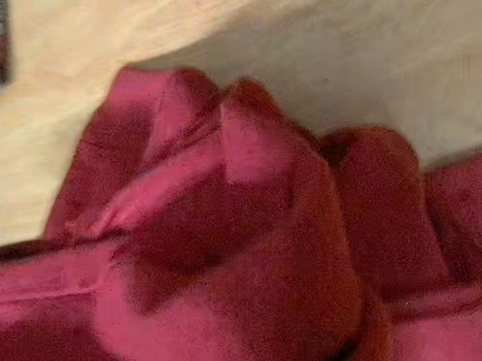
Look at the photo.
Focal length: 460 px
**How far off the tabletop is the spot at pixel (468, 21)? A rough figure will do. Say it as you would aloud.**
zero centimetres

